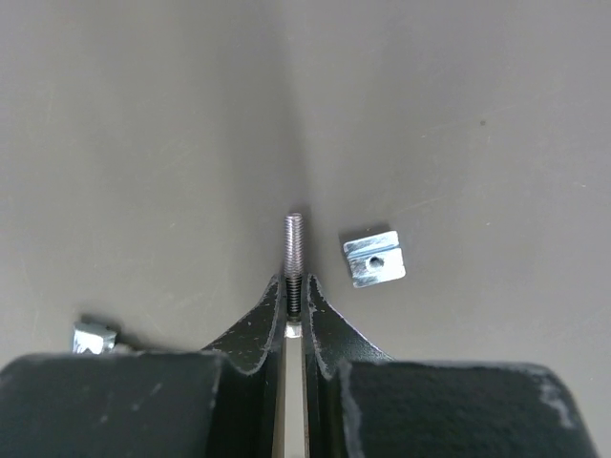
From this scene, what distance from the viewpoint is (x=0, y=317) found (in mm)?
164

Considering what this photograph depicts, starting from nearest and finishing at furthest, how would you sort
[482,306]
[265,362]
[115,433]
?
[115,433] < [265,362] < [482,306]

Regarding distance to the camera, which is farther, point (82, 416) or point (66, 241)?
point (66, 241)

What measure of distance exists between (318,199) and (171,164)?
2.22 inches

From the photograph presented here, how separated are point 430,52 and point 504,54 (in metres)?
0.024

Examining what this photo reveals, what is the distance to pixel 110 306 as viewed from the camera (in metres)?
0.160

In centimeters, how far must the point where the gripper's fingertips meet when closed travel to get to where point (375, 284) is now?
3.2

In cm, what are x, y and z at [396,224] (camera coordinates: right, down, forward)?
(3.5, -0.3, 14.2)

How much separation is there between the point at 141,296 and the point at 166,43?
99 millimetres

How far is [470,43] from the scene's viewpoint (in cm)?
12.2

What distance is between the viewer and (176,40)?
12.6 centimetres

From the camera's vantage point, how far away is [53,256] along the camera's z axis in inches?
6.05

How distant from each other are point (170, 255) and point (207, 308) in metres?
0.027

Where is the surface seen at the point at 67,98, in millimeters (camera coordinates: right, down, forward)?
(-86, -48, 134)

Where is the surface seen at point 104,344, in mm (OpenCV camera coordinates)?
(-87, 49, 161)

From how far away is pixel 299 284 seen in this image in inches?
5.04

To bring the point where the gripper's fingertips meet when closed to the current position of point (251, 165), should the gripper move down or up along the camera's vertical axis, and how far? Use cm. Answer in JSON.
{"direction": "up", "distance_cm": 4.5}

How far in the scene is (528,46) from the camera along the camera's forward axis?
121 mm

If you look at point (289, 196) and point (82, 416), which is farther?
point (289, 196)

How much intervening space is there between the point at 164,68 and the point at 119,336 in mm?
114

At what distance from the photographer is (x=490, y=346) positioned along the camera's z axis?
0.156m

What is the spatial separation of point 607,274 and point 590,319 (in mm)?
20

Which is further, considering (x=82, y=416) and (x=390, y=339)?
(x=390, y=339)

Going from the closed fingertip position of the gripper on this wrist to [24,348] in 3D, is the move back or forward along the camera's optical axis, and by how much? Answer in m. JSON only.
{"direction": "forward", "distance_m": 0.020}

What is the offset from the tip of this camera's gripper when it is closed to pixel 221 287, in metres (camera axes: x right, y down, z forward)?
(-0.031, 0.003, 0.005)

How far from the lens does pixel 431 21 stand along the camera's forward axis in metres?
0.120

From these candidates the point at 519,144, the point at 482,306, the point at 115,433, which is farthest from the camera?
the point at 482,306
